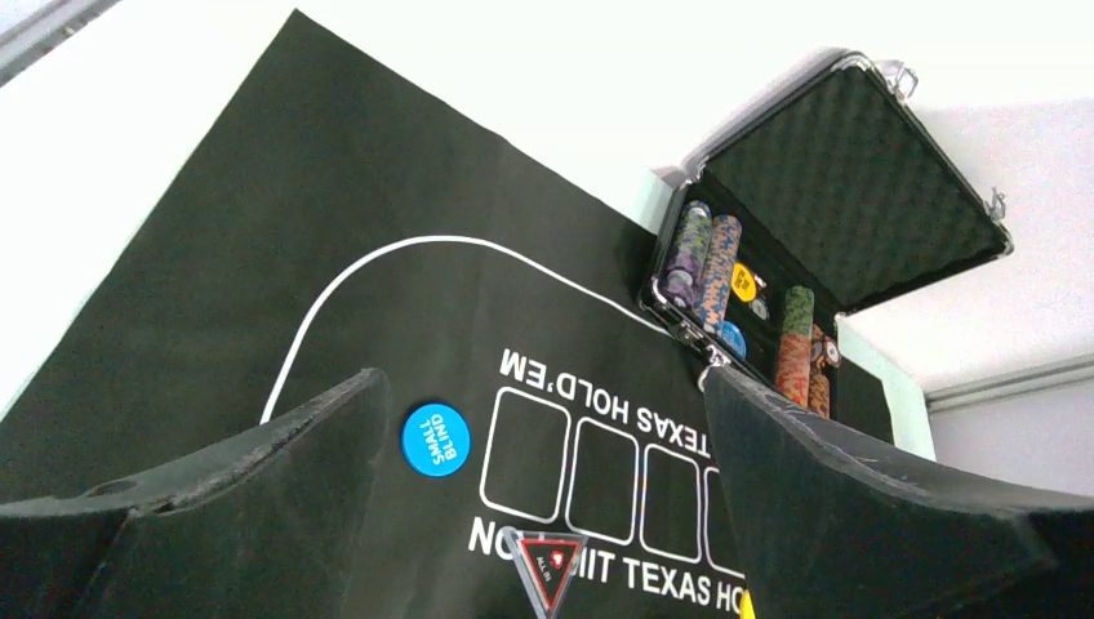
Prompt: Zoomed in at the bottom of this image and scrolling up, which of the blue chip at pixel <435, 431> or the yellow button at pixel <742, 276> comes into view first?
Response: The blue chip.

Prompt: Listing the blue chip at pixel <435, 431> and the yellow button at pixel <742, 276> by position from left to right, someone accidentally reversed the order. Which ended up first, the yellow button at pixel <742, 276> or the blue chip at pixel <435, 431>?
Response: The yellow button.

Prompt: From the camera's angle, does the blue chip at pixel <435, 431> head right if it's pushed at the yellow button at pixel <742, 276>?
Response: Yes.

